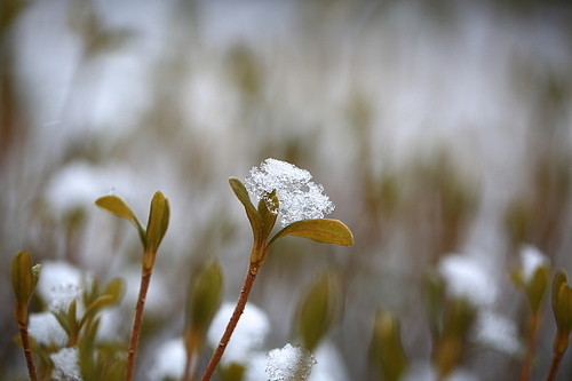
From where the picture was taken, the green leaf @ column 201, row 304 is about 6.4 inches away.
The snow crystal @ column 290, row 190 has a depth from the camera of 5.7 inches.
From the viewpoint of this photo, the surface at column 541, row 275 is 6.5 inches away.
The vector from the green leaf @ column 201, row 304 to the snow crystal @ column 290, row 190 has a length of 1.4 inches.
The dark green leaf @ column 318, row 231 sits 5.4 inches from the camera.
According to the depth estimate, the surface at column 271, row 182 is 5.6 inches from the camera.
